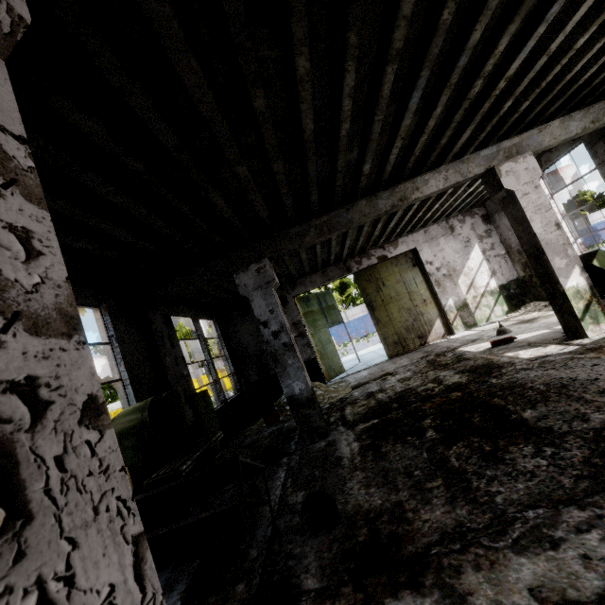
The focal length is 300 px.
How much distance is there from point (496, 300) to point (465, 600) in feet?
40.4

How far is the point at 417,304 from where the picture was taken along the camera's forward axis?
1262 centimetres

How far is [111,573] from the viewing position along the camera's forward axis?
2.44ft

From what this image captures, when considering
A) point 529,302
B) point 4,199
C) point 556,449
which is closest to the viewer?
point 4,199

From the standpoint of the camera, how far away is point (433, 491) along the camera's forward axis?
127 inches

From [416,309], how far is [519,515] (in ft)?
34.9

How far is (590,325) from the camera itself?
234 inches

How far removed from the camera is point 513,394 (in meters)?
4.75

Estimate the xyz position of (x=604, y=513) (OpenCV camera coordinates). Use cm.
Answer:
(222, 156, 223)

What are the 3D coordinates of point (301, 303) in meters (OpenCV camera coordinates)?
(-0.06, 0.06, 13.22)

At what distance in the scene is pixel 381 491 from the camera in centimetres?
359

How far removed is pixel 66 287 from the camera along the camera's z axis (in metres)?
0.96

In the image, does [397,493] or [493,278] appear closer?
[397,493]

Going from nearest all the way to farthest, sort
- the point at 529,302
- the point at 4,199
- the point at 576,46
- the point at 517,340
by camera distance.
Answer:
the point at 4,199 → the point at 576,46 → the point at 517,340 → the point at 529,302

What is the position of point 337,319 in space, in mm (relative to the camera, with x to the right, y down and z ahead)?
(1660, 796, 14555)

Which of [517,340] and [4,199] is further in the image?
[517,340]

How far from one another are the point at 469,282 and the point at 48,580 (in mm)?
13818

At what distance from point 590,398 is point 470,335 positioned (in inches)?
293

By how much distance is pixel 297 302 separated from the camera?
13.1 meters

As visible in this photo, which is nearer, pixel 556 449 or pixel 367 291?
pixel 556 449

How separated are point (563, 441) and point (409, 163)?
17.0 feet

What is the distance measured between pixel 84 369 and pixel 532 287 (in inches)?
564

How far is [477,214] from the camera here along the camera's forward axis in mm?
12523
